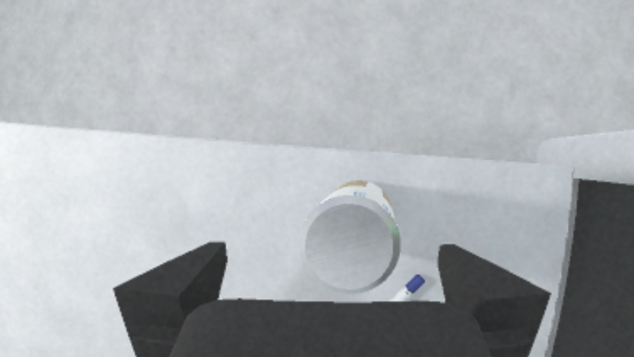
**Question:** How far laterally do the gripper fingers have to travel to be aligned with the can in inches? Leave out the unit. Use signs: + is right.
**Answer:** 0.4

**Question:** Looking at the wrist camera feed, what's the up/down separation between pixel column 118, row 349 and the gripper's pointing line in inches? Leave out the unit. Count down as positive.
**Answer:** 9.4

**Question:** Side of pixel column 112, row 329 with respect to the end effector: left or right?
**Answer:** left

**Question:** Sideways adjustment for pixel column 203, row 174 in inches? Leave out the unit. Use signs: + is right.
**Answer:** -4.5

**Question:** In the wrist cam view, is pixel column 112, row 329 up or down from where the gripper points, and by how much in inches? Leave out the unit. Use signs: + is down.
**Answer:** 8.5

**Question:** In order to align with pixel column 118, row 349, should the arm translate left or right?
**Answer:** left

